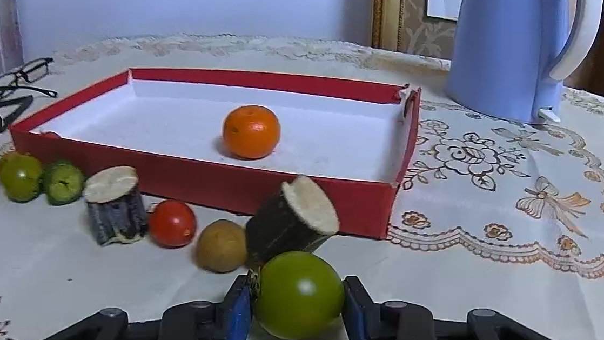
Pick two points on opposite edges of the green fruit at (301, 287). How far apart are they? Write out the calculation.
Actual span ≈ 3.0 cm
Endpoints: (293, 339), (307, 252)
Apparent span = √((307 - 293)² + (339 - 252)²) = 88 px
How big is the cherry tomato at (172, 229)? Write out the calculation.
Actual span ≈ 2.5 cm
Endpoints: (172, 200), (172, 247)
Apparent span = 247 - 200 = 47 px
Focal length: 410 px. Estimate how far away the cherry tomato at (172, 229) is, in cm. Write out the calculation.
Depth = focal length · actual span / apparent span = 410 · 2.5 / 47 = 21.8 cm
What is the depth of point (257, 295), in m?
0.131
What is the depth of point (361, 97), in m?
0.373
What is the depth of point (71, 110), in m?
0.353
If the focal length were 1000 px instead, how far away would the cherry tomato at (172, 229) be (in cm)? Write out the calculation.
Depth = focal length · actual span / apparent span = 1000 · 2.5 / 47 = 53.2 cm
